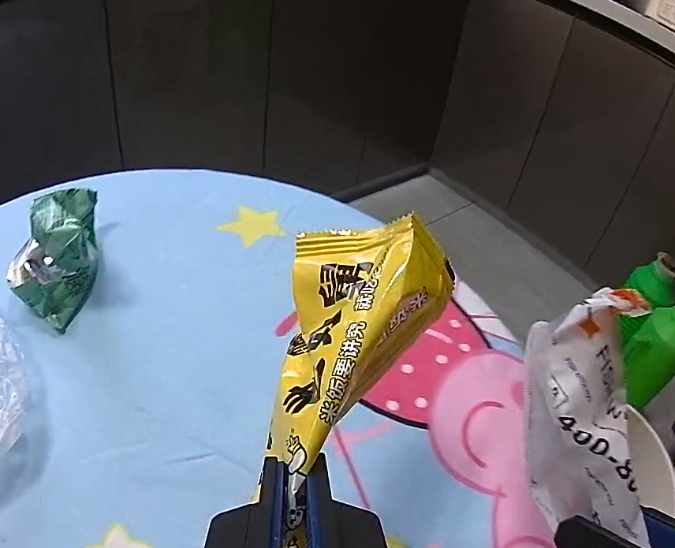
yellow snack wrapper (x, y): (352, 333)
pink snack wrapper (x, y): No pink snack wrapper in this image
estimated depth of the green foil bag: 28.0 centimeters
